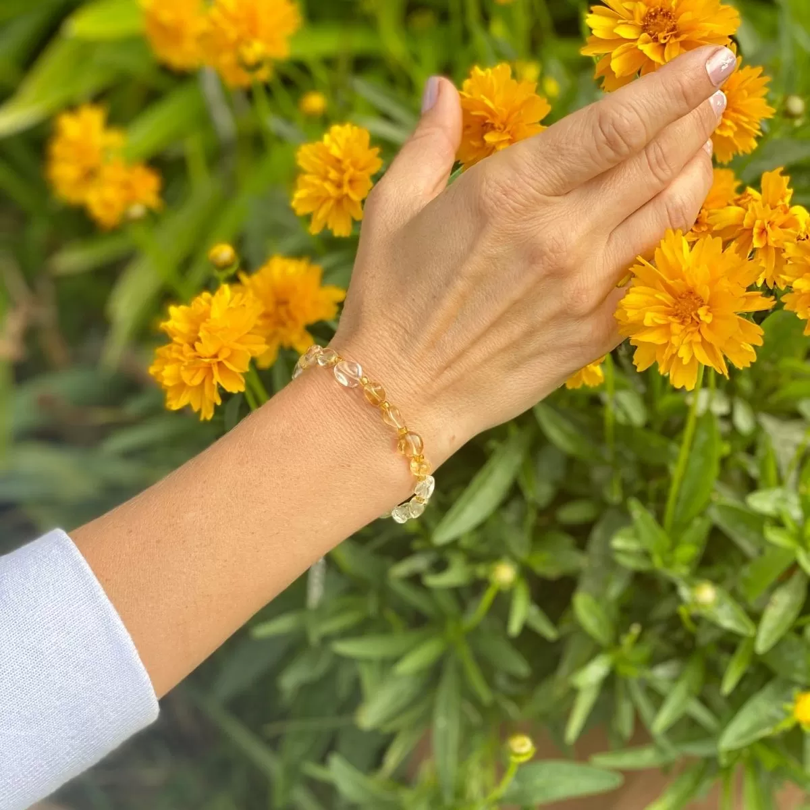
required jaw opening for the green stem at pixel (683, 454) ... 0.3 centimetres
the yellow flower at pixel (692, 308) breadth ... 4.3 centimetres
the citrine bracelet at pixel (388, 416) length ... 6.0 centimetres
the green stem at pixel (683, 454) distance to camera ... 40.3 centimetres
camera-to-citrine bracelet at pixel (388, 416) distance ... 37.0 centimetres
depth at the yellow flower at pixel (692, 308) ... 32.8 centimetres
